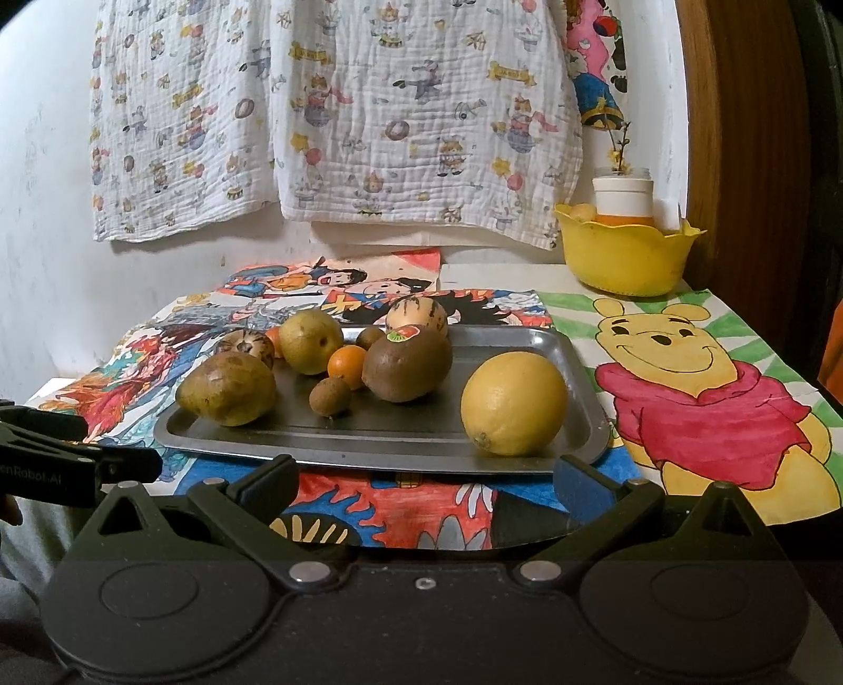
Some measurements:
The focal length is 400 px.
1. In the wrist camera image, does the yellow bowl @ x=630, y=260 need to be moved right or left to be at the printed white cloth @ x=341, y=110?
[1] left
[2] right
1
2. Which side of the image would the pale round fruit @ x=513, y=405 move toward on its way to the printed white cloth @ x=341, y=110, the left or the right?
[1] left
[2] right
1
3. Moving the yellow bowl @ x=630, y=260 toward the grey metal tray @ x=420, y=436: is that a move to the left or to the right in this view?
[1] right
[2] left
2
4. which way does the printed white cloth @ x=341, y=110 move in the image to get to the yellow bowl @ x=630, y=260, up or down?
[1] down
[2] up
1
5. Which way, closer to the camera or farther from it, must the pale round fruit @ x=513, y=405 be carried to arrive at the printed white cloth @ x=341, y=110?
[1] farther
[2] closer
1
